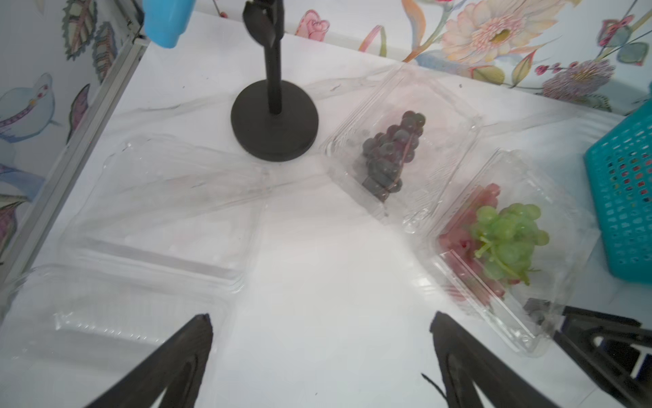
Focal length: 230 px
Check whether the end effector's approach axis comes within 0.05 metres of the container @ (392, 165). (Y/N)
N.
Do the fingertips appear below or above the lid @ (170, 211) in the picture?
Below.
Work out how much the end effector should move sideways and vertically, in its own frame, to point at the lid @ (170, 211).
0.165 metres to the left and 0.035 metres down.
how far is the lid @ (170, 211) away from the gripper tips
0.228 metres.
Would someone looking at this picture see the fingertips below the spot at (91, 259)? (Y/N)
Y.
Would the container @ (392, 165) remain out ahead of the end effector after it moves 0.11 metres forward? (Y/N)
Y.
